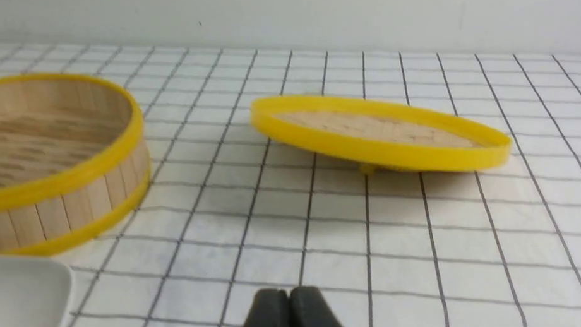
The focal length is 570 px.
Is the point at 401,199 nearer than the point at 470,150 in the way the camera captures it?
No

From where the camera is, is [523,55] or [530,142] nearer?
[530,142]

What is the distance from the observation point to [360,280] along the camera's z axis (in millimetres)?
406

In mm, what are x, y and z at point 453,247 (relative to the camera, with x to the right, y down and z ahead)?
(122, 63, 438)

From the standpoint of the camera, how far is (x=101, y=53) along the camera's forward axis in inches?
30.41

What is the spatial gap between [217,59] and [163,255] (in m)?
0.392

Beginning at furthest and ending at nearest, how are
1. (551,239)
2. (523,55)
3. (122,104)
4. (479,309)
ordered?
(523,55) → (122,104) → (551,239) → (479,309)

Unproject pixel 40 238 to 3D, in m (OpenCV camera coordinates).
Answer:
(-0.184, 0.055, 0.412)

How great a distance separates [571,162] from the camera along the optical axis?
1.776 feet

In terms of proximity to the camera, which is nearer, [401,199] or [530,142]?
[401,199]

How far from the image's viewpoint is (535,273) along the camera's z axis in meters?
0.413

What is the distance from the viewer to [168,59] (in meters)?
0.759

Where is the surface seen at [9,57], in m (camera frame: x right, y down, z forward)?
(-0.378, -0.143, 0.764)

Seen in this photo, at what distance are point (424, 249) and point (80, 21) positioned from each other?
0.583m

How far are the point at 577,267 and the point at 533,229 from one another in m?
0.046

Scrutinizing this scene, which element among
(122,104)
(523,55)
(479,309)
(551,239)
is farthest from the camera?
(523,55)

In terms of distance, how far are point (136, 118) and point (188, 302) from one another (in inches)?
6.53

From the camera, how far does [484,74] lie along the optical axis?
0.712m

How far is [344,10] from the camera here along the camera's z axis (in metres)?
0.749

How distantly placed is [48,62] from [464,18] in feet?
1.775

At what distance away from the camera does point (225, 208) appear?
0.478 metres

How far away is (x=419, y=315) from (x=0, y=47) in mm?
697

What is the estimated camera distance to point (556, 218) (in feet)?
1.541
